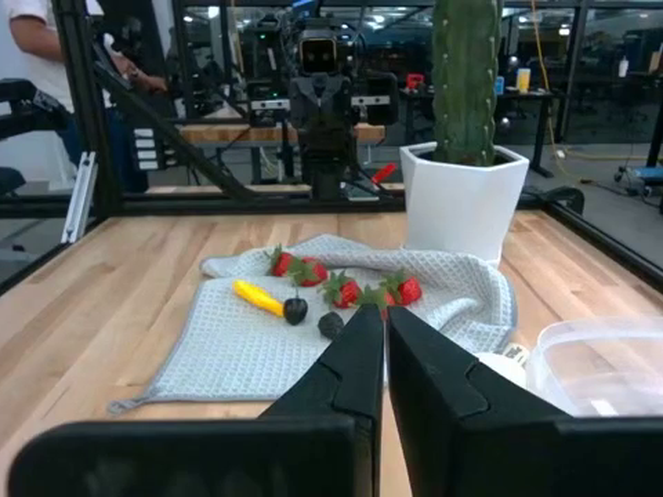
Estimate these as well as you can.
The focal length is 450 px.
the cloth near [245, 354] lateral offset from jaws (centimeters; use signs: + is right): -10.2
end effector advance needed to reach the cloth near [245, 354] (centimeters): 23.5
